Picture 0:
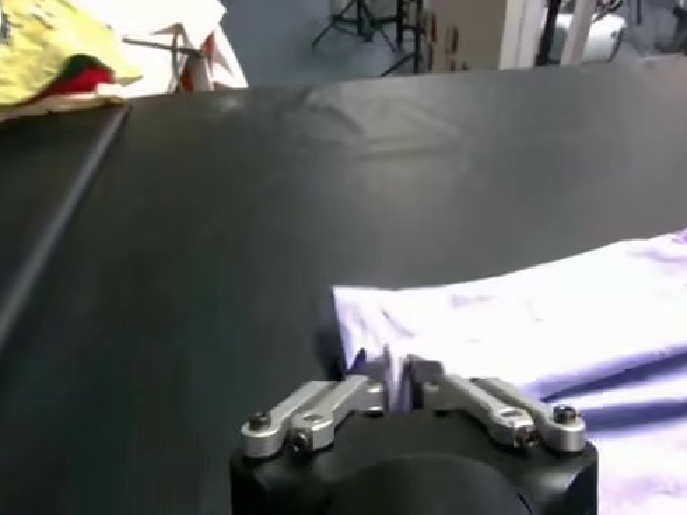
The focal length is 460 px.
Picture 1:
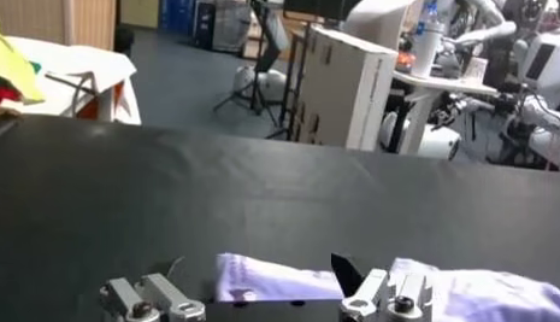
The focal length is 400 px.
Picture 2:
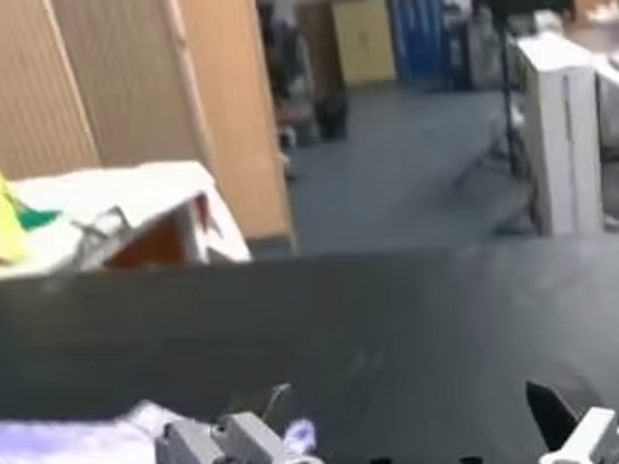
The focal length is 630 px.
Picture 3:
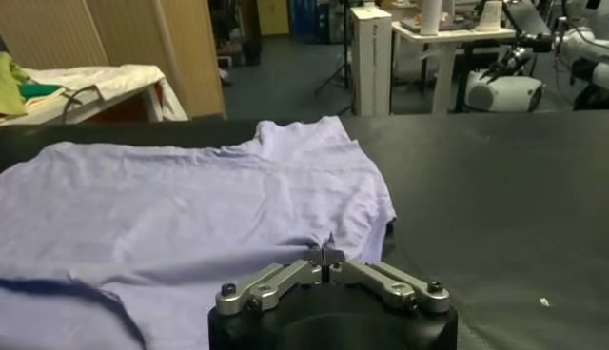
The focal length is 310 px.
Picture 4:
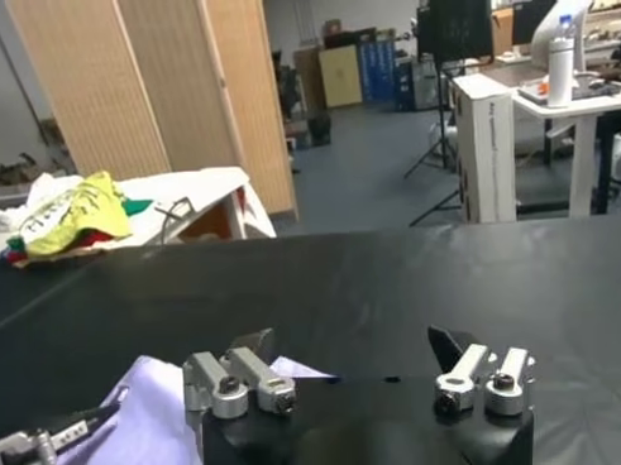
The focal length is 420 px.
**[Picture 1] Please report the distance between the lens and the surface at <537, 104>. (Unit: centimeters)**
around 168.0cm

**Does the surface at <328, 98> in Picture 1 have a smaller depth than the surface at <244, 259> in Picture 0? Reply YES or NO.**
NO

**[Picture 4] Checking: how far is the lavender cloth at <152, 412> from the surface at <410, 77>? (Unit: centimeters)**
around 644.5cm

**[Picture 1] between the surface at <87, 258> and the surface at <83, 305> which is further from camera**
the surface at <87, 258>

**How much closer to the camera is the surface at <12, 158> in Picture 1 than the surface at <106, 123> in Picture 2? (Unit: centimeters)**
211.7cm

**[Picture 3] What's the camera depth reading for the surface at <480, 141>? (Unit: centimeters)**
around 43.2cm

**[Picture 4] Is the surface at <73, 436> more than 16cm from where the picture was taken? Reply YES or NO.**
YES

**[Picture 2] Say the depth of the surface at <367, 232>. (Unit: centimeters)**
around 310.2cm

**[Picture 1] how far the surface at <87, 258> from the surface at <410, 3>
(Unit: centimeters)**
around 240.4cm

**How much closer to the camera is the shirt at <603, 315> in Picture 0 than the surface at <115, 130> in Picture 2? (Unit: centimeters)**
229.9cm

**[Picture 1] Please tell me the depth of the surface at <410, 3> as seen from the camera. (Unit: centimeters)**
around 232.8cm

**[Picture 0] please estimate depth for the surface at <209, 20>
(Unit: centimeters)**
around 92.0cm

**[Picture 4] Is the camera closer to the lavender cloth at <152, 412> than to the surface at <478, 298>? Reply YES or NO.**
YES

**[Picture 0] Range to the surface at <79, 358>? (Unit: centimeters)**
around 29.0cm

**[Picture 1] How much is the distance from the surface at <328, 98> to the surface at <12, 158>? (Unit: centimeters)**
around 132.3cm

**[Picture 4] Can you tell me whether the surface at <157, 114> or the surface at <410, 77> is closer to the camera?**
the surface at <157, 114>

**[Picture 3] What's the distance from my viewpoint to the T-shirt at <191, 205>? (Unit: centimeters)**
around 35.3cm

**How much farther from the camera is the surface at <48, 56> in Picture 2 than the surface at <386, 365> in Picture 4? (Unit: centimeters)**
207.2cm

